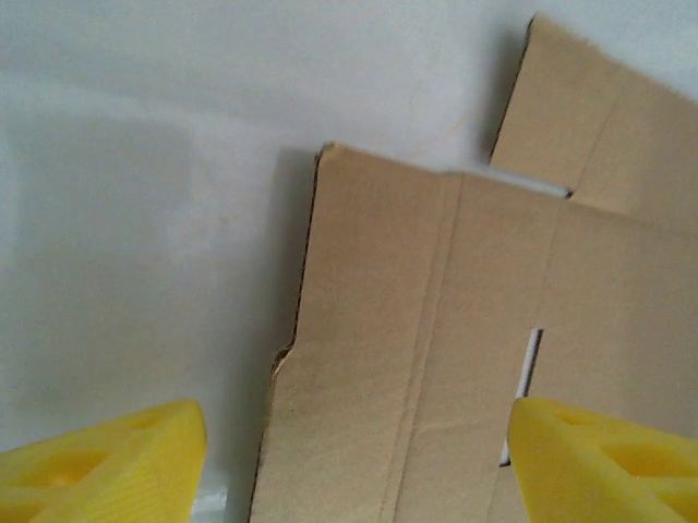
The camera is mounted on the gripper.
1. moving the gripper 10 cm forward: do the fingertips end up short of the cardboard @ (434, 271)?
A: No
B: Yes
A
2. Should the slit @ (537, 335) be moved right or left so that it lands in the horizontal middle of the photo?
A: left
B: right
A
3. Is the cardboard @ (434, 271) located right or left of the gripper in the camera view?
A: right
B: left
A
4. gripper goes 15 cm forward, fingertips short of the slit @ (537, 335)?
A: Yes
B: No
B
